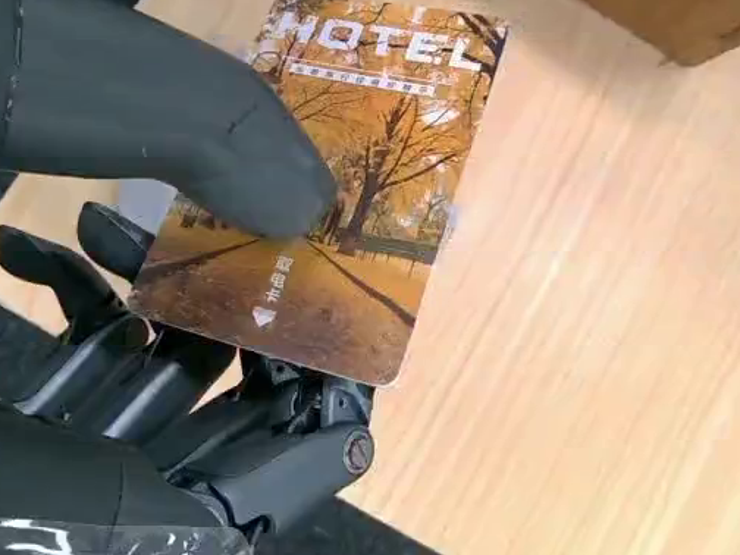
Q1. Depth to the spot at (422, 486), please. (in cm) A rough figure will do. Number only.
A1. 29

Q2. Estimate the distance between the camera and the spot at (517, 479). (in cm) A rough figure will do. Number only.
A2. 30

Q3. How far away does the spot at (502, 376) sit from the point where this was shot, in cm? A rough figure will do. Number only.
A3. 31

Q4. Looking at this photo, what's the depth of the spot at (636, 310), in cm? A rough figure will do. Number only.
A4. 33

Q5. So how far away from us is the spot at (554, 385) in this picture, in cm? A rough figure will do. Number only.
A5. 31

